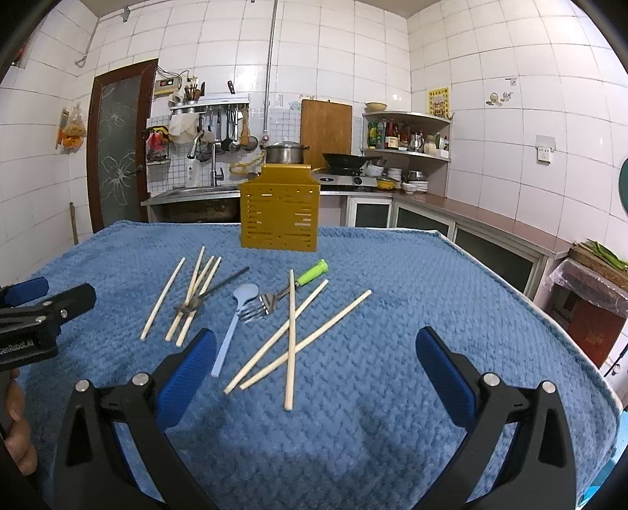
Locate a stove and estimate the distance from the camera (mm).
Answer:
(341,178), 1421 mm

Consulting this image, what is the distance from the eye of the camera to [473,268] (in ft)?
1.427

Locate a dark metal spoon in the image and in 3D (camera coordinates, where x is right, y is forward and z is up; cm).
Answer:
(214, 288), at (-13.7, 31.0, -4.3)

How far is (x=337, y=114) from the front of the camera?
170.7 cm

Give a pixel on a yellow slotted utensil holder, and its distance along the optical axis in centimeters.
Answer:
(279,214), 44.7 centimeters

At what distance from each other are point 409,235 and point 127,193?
2007 millimetres

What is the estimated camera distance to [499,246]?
0.792 meters

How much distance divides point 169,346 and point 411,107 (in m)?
2.490

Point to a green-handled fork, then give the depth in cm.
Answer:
(312, 272), 36.4 cm

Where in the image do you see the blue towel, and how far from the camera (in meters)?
(432,294), 0.336 meters

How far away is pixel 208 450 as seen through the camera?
0.384ft

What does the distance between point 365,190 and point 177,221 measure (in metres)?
1.149

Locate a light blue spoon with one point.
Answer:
(236, 318)

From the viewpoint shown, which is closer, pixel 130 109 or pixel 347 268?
pixel 347 268

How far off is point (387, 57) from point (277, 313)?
2465mm

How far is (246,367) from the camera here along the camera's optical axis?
196 mm

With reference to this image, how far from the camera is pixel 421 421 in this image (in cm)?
14.7

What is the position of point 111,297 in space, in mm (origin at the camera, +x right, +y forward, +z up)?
(-300, 261, -60)

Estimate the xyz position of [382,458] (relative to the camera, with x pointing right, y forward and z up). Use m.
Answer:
(0.048, 0.121, -0.141)

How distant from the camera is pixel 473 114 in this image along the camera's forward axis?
4.049 ft

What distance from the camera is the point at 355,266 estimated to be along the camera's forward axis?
16.37 inches

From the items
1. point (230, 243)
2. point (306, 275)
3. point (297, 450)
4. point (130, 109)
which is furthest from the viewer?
point (130, 109)

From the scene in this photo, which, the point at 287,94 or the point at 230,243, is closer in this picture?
the point at 230,243
